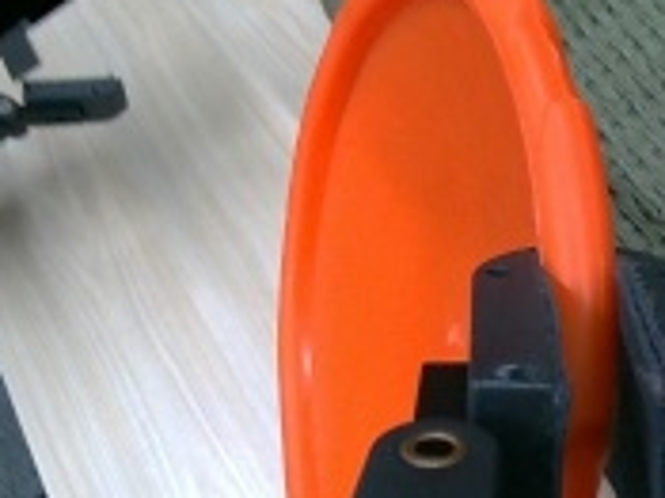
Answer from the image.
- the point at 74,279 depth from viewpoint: 19.4 inches
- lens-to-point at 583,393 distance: 3.3 inches
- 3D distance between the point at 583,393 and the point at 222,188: 16.0 inches
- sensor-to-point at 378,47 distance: 7.9 inches
